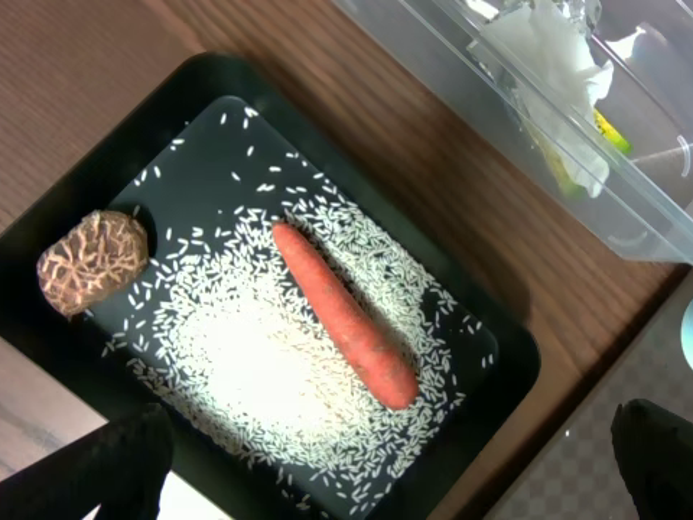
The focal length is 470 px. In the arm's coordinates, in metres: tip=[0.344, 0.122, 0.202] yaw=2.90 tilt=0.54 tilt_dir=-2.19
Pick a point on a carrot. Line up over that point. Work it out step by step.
Carrot: pixel (373, 356)
Where the gripper would land: (323, 329)
Gap right in the image: about 0.029 m
Gap up in the image: about -0.016 m
Image right, in the arm's axes = (cos(yaw), sin(yaw)) = (cos(2.90), sin(2.90)) = (-0.971, 0.239)
Image up, in the arm's axes = (-sin(yaw), cos(yaw)) = (-0.239, -0.971)
Move = gap right * image right + gap up * image up = 0.029 * (-0.971, 0.239) + (-0.016) * (-0.239, -0.971) = (-0.024, 0.022) m
New position = tip + move = (0.344, 0.122) + (-0.024, 0.022) = (0.320, 0.144) m
Length of the move = sqrt((-0.024)^2 + 0.022^2) = 0.033 m
Lined up already (within 0.02 m)? 0.033 >= 0.02, so no
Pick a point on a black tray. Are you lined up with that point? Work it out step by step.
Black tray: pixel (62, 345)
Where the gripper would land: (323, 329)
Gap right in the image: about -0.148 m
Gap up in the image: about -0.010 m
Image right, in the arm's axes = (cos(yaw), sin(yaw)) = (cos(2.90), sin(2.90)) = (-0.971, 0.239)
Image up, in the arm's axes = (-sin(yaw), cos(yaw)) = (-0.239, -0.971)
Move = gap right * image right + gap up * image up = -0.148 * (-0.971, 0.239) + (-0.010) * (-0.239, -0.971) = (0.146, -0.026) m
New position = tip + move = (0.344, 0.122) + (0.146, -0.026) = (0.490, 0.096) m
Length of the move = sqrt(0.146^2 + (-0.026)^2) = 0.148 m
Lined up (within 0.02 m)? 0.148 >= 0.02, so no
